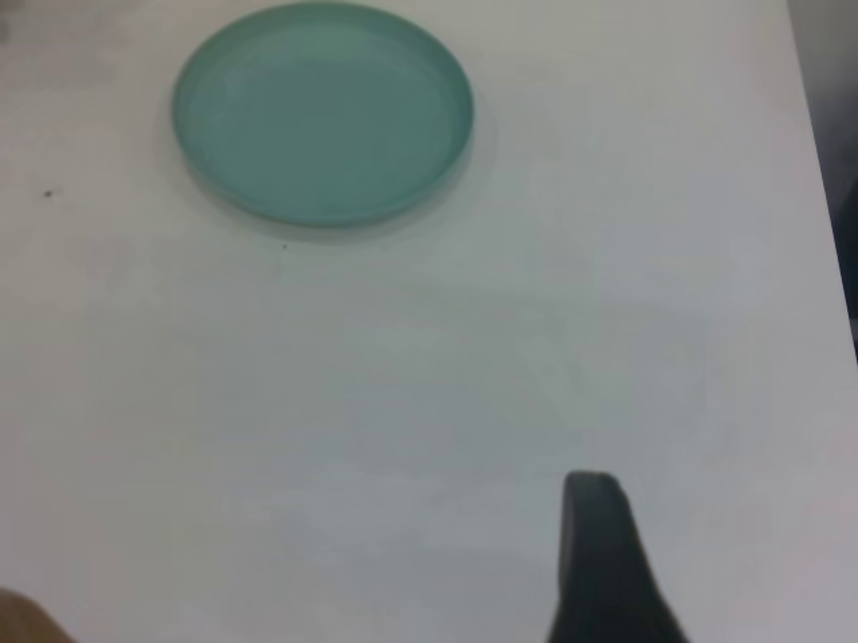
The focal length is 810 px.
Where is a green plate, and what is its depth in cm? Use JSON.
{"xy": [321, 114], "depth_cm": 57.8}
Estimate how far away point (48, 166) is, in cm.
54.7
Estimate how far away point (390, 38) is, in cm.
61.4
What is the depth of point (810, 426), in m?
0.48
